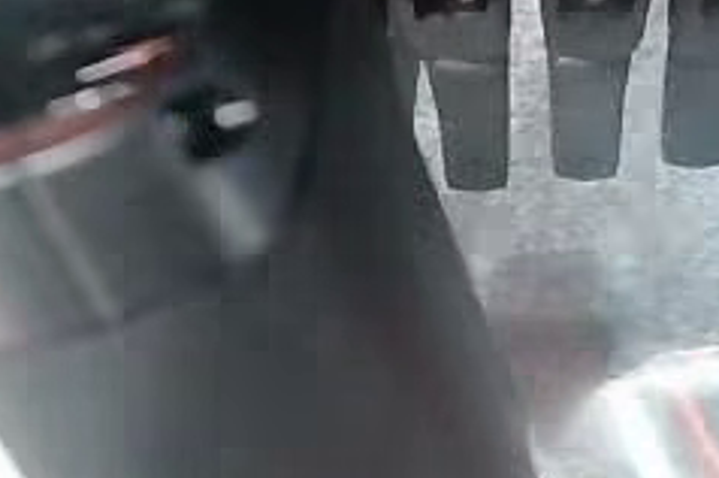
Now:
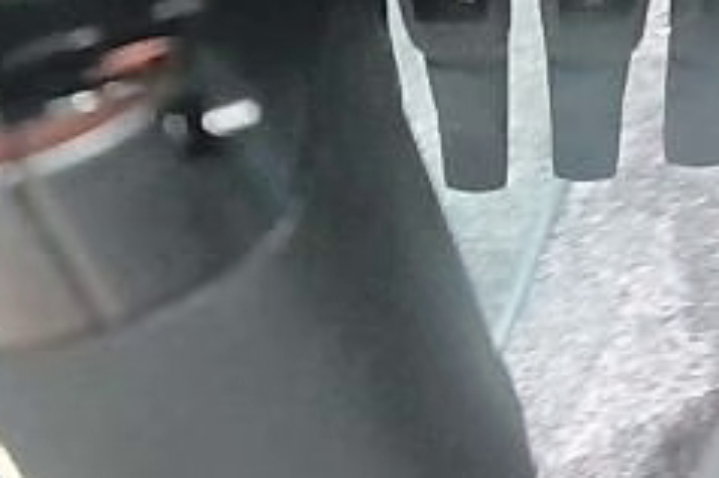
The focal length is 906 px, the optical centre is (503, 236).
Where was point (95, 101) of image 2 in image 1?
moved
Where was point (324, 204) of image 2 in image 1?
on the gripper
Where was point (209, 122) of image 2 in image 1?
moved
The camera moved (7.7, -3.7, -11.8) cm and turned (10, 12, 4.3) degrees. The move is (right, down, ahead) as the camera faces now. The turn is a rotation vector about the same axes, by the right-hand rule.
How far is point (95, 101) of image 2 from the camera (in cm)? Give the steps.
Same point in image 1: it moved, so can't triangulate
Depth by eye ≈ 5.8 cm
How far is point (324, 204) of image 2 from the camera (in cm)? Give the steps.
Same point in image 1: it moves with the camera, so can't triangulate
Depth by eye ≈ 6.7 cm
